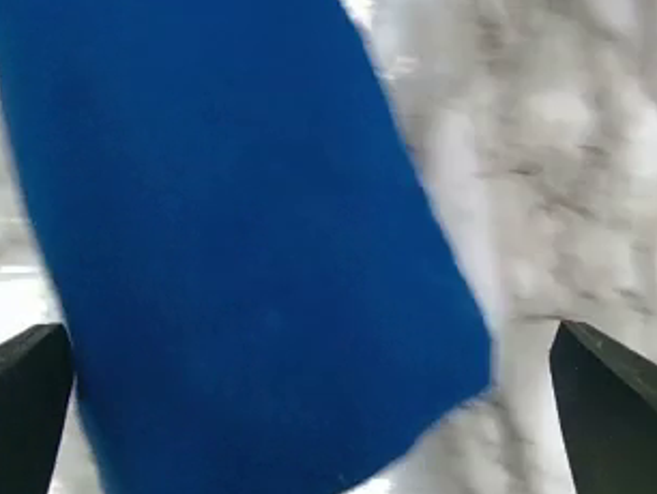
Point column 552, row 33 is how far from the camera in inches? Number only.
8.9

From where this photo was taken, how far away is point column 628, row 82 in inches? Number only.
9.0

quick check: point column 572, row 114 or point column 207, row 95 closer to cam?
point column 207, row 95

